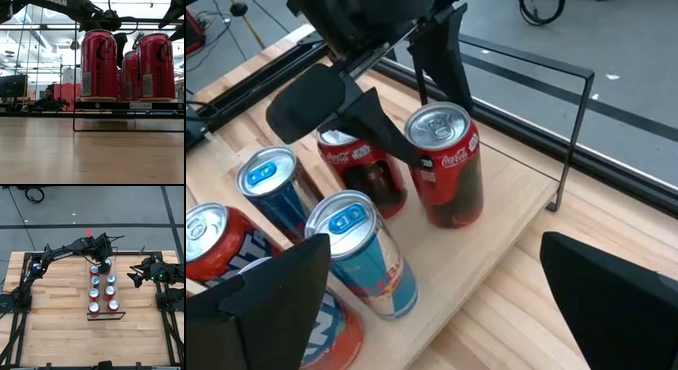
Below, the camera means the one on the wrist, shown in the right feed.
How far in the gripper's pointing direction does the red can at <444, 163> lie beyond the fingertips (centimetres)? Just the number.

16.1

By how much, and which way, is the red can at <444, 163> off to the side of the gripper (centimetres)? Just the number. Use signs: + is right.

1.9

